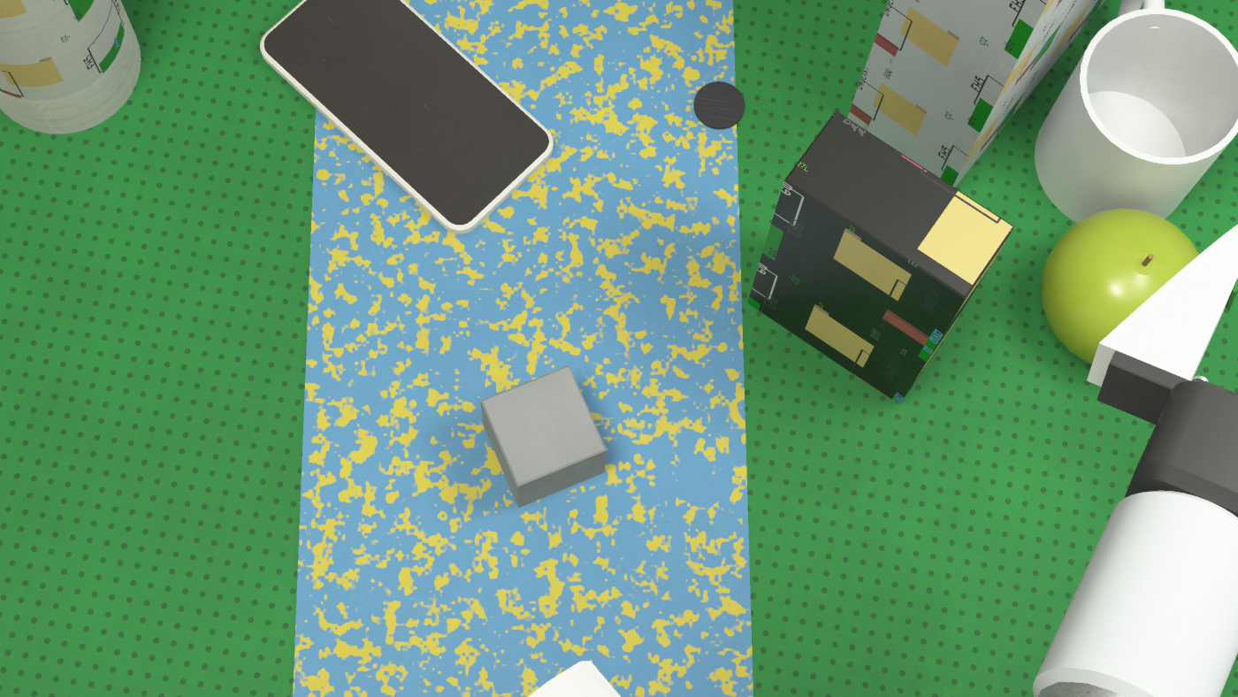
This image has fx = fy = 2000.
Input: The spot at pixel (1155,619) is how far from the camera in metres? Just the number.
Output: 0.592
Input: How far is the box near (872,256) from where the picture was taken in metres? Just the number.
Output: 0.829
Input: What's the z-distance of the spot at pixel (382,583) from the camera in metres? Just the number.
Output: 0.920
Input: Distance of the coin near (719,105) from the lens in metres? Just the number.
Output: 0.996
